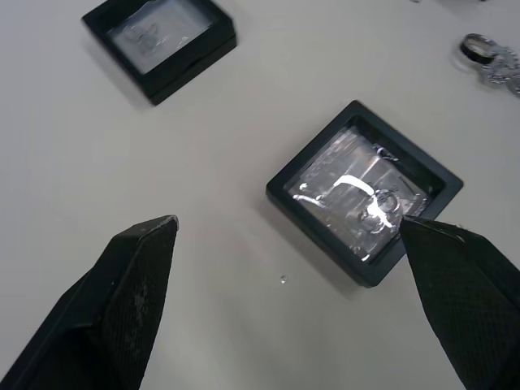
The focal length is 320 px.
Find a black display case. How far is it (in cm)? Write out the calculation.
Pixel: (347, 190)
Edges: (315, 242), (406, 138)
Span in the image = sqrt((406 - 315)**2 + (242 - 138)**2) = 138 px
Physical span ~ 7.0 cm
Distance = focal length * physical span / span in the image = 320 * 7.0 / 138 = 16.2 cm
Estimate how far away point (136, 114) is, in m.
0.197
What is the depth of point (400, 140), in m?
0.161
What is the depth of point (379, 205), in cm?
16.7
